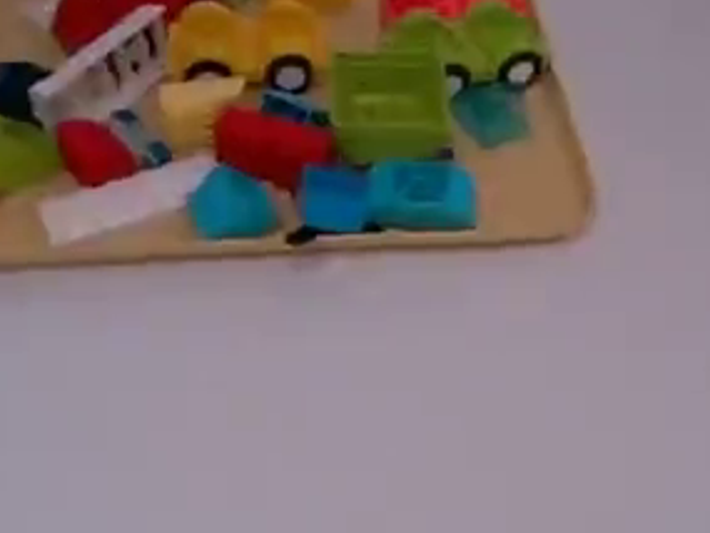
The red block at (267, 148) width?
About 3.4 centimeters.
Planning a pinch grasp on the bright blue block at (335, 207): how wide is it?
About 3.6 centimeters.
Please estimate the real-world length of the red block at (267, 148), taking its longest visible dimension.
About 6.2 centimeters.
